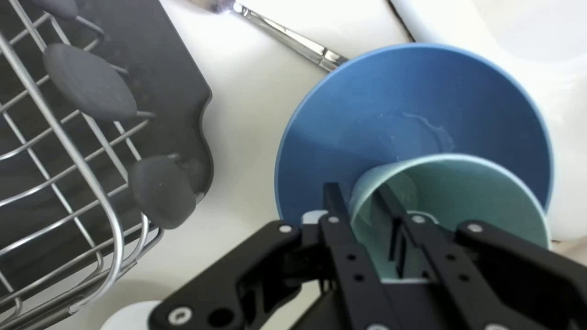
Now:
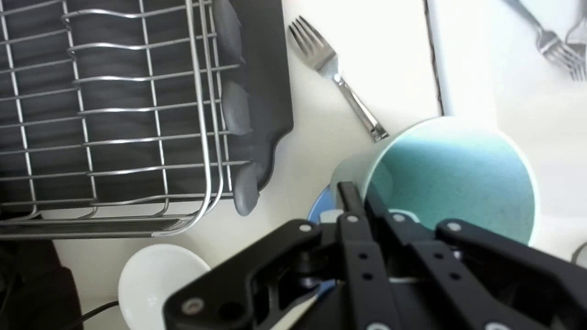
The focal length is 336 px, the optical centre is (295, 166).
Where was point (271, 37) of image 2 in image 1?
out of view
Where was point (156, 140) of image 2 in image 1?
[46, 186]
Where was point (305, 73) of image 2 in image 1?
[197, 20]
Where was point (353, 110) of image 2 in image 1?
[281, 43]
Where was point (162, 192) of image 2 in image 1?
[88, 247]
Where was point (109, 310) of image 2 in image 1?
out of view
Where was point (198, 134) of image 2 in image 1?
[94, 155]
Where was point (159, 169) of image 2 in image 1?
[69, 221]
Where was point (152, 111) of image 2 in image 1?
[23, 151]
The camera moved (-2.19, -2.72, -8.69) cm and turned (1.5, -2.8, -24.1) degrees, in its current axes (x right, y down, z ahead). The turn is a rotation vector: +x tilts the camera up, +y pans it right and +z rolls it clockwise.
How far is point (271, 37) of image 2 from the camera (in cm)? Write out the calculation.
Same point in image 1: out of view, so can't triangulate
Depth by eye: about 34.3 cm
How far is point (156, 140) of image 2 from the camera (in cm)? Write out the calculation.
Same point in image 1: (46, 186)
Lens distortion: small
Without the rotation = (46, 186) rotated by (-1.5, 2.8, 24.1) degrees = (82, 97)
Disparity in x = 82 - 156 = -74 px
Pixels from centre = 82 - 295 = -213 px
Depth = (focal length * move right - pixels from centre * move ahead) / disparity = (336 * (-2.19) - (-213) * (-8.69)) / (-74) = (-735.84 - 1850.97) / (-74) = -2586.81 / (-74) = 35.0 cm
